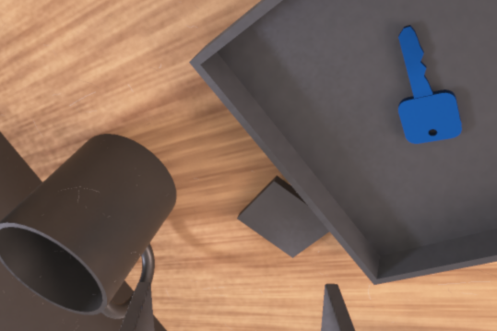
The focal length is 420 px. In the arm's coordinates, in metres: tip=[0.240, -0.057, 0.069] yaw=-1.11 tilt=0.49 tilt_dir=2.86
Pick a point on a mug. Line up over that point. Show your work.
Mug: at (89, 223)
Going straight down, the gripper lands at: (313, 125)
Error right in the picture ≈ -0.108 m
Error up in the picture ≈ -0.049 m
Picture right, in the arm's axes = (cos(yaw), sin(yaw)) = (cos(-1.11), sin(-1.11)) = (0.445, -0.896)
Picture up, in the arm's axes = (-sin(yaw), cos(yaw)) = (0.896, 0.445)
Move = error right × picture right + error up × picture up = -0.108 × (0.445, -0.896) + (-0.049) × (0.896, 0.445) = (-0.092, 0.075) m
Goal = tip + move = (0.240, -0.057) + (-0.092, 0.075) = (0.148, 0.018) m
Length of the move = √((-0.092)² + 0.075²) = 0.119 m
Lined up to begin with (within 0.02 m)? 0.119 ≥ 0.02, so no
